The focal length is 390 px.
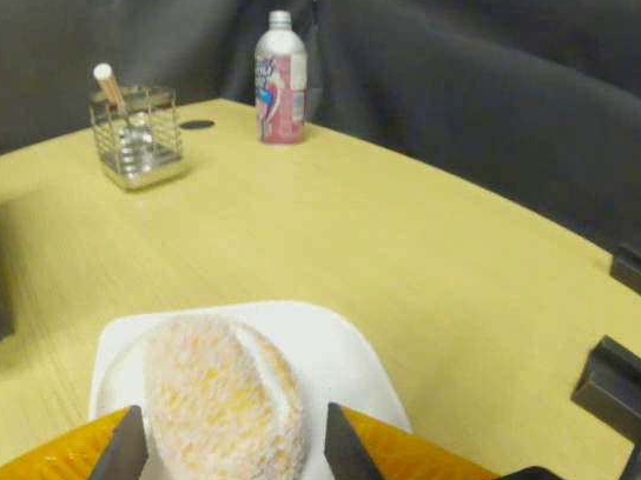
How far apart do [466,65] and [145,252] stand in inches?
29.19

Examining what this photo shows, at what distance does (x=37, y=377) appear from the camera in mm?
154

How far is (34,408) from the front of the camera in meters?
0.138

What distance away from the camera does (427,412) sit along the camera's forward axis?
0.178m

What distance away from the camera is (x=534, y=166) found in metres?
0.695

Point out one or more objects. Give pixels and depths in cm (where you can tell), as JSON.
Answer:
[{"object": "wire holder", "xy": [137, 137]}, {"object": "pink-and-white bottle", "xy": [281, 78], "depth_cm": 44.1}, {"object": "white plate", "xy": [337, 348], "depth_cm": 20.0}]

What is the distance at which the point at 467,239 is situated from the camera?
0.341m

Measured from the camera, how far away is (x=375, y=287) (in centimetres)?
26.7

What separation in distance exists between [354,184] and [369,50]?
57.3 centimetres

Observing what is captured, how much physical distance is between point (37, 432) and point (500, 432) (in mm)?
240

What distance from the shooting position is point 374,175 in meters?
0.448

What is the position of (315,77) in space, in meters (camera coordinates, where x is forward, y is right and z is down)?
(0.910, 0.005, -0.478)

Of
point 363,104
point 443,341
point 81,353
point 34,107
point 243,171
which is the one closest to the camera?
point 81,353

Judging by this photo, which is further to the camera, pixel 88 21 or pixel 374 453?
pixel 88 21

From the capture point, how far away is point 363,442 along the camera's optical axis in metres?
0.110

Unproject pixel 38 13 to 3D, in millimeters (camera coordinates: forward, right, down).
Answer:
(377, -407, -431)

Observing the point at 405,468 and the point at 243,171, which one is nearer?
the point at 405,468

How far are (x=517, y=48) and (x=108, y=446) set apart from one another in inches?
33.87
